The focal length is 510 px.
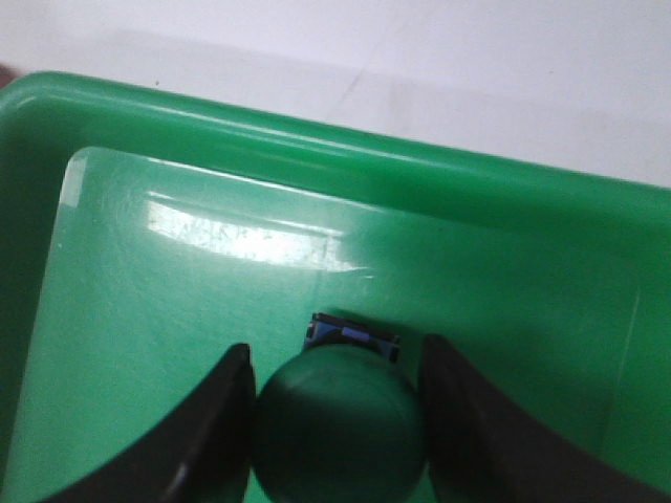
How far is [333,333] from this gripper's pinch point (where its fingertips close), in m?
0.024

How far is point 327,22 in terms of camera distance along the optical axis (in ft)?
0.622

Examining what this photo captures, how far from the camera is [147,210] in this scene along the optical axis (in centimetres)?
19.6

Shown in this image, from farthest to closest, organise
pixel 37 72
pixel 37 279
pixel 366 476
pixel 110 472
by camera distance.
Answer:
pixel 37 279 → pixel 37 72 → pixel 366 476 → pixel 110 472

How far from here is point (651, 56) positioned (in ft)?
0.579

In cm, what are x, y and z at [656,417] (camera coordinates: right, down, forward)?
(10.0, 5.5, 16.0)

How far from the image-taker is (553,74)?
0.590 feet

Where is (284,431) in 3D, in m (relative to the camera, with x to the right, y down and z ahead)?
(-0.010, 0.039, 0.105)

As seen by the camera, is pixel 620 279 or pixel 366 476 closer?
pixel 366 476

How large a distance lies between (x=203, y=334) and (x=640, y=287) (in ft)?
0.504

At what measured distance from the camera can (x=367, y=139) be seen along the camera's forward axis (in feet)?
0.530

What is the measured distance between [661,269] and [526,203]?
0.050 m

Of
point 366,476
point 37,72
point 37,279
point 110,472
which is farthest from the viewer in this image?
point 37,279

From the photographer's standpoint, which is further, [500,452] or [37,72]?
[37,72]

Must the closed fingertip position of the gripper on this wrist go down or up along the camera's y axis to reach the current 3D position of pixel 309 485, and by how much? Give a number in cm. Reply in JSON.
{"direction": "down", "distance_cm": 1.7}

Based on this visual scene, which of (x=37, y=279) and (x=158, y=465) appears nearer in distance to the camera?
(x=158, y=465)

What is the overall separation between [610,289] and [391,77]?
10.6 cm

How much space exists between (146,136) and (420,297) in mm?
112

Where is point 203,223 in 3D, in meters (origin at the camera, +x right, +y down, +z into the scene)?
(-0.048, -0.006, 0.193)

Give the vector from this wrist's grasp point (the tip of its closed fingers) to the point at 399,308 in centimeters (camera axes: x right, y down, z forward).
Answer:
(2.1, -0.7, 6.9)

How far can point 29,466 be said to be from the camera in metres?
0.198

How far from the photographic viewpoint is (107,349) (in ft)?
0.645

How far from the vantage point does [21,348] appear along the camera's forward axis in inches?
7.74

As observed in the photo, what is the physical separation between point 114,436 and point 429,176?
150mm

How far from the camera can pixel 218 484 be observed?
0.080m

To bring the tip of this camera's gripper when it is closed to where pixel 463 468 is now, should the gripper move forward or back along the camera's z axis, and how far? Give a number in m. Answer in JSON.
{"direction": "back", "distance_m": 0.034}

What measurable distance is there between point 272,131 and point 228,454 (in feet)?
0.344
